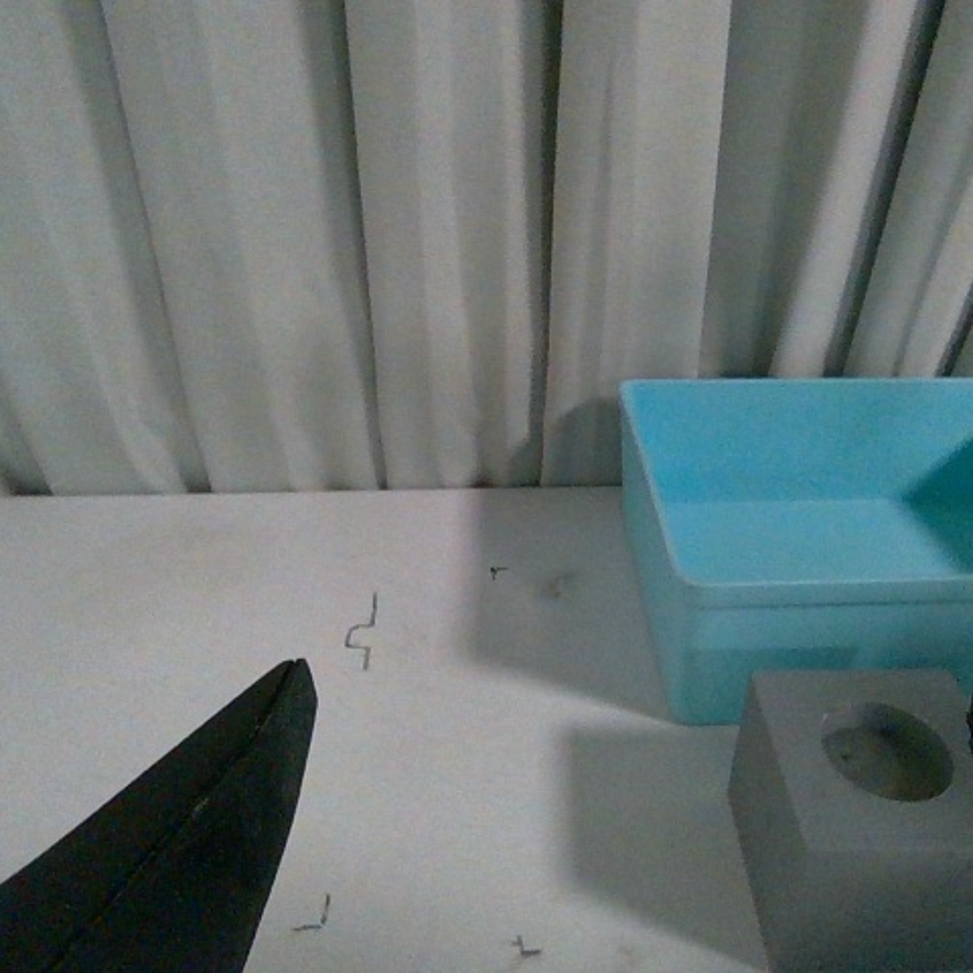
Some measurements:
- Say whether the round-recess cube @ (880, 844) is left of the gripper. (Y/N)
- N
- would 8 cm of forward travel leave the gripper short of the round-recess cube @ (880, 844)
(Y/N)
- Y
